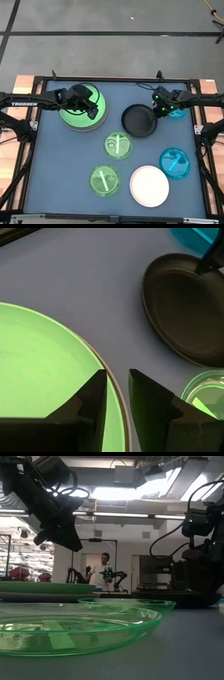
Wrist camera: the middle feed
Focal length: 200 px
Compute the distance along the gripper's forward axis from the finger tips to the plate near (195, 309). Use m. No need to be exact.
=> 0.23 m
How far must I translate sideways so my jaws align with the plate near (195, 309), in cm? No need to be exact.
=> 15 cm right
